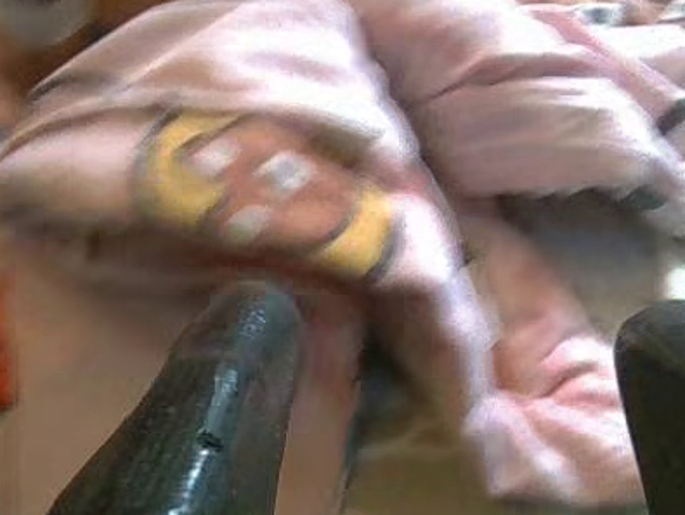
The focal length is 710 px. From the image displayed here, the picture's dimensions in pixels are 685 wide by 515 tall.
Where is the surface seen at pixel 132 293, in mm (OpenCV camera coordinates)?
(-68, 12, 234)

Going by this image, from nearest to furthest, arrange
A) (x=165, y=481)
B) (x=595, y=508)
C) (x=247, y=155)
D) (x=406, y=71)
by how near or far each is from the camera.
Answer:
(x=165, y=481) → (x=247, y=155) → (x=595, y=508) → (x=406, y=71)

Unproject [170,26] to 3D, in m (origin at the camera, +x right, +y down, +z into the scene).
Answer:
(-0.059, -0.080, 0.251)

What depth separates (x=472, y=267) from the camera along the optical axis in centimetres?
29.6

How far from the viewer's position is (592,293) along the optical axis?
31.2cm

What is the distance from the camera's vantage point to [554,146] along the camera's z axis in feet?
0.942

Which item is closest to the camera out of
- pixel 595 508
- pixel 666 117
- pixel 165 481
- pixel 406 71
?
pixel 165 481

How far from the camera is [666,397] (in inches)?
3.26

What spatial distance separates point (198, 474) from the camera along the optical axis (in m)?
0.061

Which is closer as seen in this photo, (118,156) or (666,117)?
(118,156)

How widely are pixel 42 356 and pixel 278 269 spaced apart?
85 mm

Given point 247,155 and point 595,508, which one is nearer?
point 247,155

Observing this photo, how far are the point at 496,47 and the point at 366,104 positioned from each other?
0.077 m

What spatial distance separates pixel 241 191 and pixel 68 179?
0.173ft

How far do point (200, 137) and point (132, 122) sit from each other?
0.080 feet

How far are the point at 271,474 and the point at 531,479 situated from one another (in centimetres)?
17.1

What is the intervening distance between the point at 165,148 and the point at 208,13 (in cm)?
7.6

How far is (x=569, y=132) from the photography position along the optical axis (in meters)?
0.287

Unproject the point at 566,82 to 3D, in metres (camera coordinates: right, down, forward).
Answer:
(0.094, -0.074, 0.292)

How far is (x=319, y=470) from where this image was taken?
0.247m

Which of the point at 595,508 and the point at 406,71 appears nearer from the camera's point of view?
the point at 595,508

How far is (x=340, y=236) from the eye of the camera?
0.195 metres

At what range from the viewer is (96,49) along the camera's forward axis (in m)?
0.252
